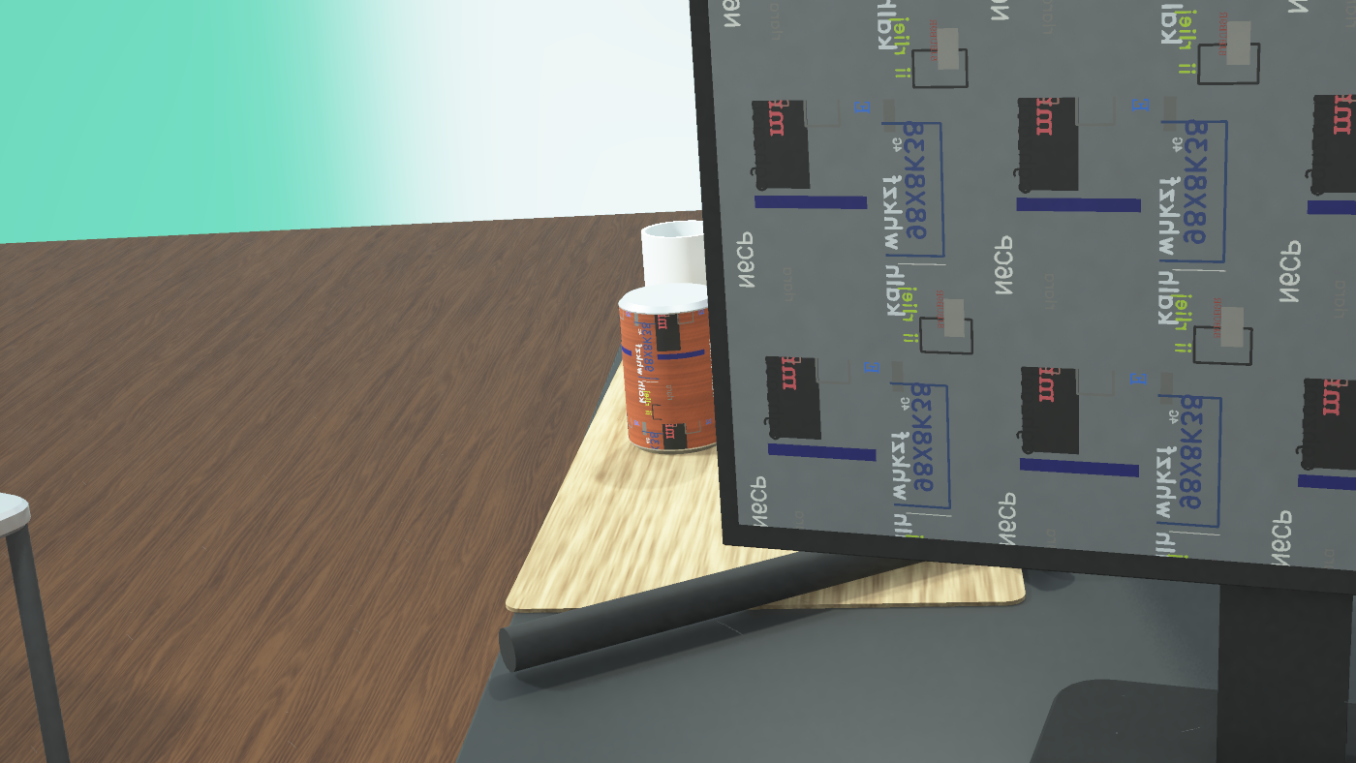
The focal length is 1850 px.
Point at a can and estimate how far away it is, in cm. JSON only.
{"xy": [667, 368], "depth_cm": 130.7}
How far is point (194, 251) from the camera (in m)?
5.850
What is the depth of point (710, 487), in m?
1.260
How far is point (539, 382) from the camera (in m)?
4.216
